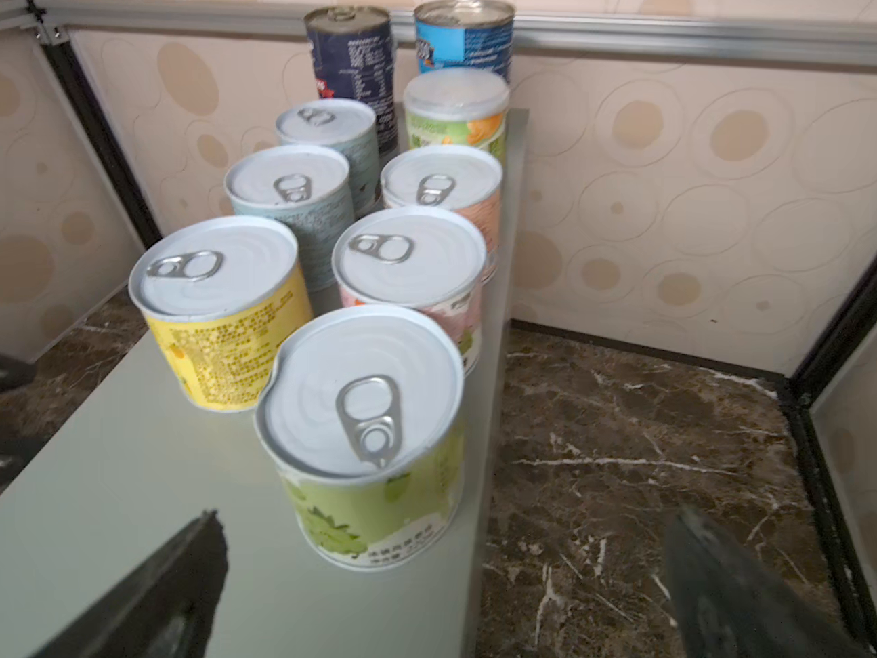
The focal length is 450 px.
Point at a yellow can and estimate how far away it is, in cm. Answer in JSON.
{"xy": [215, 285], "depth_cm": 20.5}
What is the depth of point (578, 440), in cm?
60.0
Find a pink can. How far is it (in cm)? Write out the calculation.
Location: (409, 259)
Opposite edges: (346, 230), (481, 303)
Apparent span = sqrt((481 - 346)^2 + (303 - 230)^2) = 153 px
True span ≈ 7.8 cm
Distance from the camera = focal length * true span / apparent span = 450 * 7.8 / 153 = 22.9 cm
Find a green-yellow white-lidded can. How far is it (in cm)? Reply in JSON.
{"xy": [359, 426], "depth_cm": 15.0}
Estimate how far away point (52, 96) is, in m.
0.739
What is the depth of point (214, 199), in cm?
84.7
